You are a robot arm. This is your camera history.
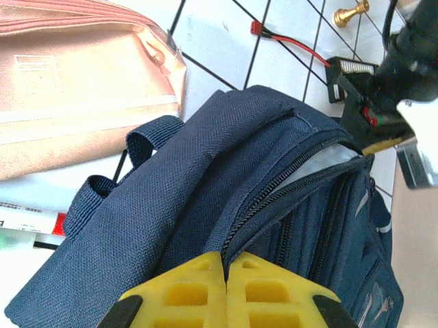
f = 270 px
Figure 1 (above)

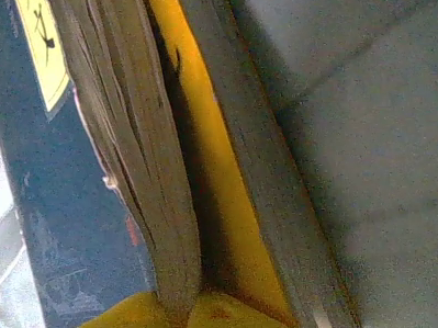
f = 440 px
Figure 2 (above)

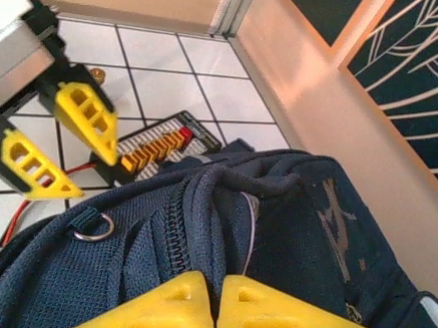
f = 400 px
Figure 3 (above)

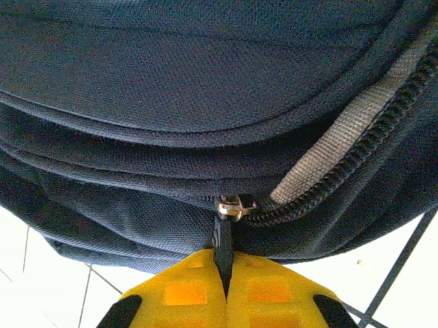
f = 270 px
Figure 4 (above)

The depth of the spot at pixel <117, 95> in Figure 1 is 0.205 m.
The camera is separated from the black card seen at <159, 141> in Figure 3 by 0.427 m.
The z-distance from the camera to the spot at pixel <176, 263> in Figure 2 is 0.086 m.
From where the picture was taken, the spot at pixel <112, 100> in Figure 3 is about 0.476 m away.
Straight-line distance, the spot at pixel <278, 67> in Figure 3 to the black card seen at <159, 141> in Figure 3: 0.292 m.
